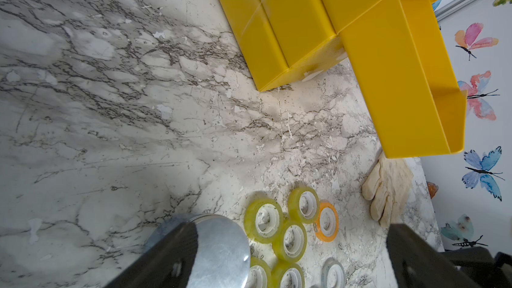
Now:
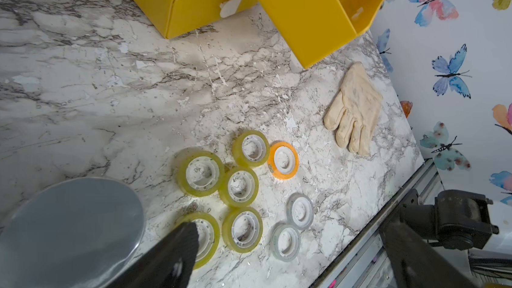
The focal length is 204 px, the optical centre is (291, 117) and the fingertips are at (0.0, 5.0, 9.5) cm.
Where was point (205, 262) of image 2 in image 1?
out of view
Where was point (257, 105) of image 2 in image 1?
[312, 161]
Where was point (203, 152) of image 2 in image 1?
[270, 199]
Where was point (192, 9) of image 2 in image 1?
[289, 76]
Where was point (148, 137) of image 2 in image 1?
[231, 175]
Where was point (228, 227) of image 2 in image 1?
[277, 279]
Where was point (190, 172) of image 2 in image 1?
[257, 216]
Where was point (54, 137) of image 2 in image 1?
[171, 160]
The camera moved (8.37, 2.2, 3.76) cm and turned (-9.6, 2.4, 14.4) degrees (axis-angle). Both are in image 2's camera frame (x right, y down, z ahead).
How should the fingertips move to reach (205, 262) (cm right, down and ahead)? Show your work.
Same point in image 1: out of view, so can't triangulate
Estimated depth ≈ 20.4 cm
Right of the camera ≈ -8.7 cm
Down from the camera ≈ 13.6 cm
Offset = (right, down, depth) − fingertips = (-8.7, 13.6, 20.4) − (0.0, 5.0, 9.5) = (-8.7, 8.6, 10.9) cm
Between the fingers? no
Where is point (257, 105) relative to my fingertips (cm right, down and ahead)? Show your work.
Same point in image 1: (312, 161)
Lens distortion: small
Corrected for the turn = (312, 161) rotated by (9.6, -2.4, -14.4) degrees = (309, 121)
Disparity in x = 309 − 257 = 52 px
Pixels from centre = 309 − 291 = 18 px
Depth = (focal length × move right − pixels from centre × move ahead) ÷ disparity = (204 × 8.37 − 18 × 3.76) ÷ 52 = (1707.48 − 67.68) ÷ 52 = 1639.8 ÷ 52 = 31.5 cm
Right of the camera ≈ -5.3 cm
Down from the camera ≈ -1.7 cm
Offset = (right, down, depth) − fingertips = (-5.3, -1.7, 31.5) − (0.0, 5.0, 9.5) = (-5.3, -6.7, 22.0) cm
Between the fingers? no
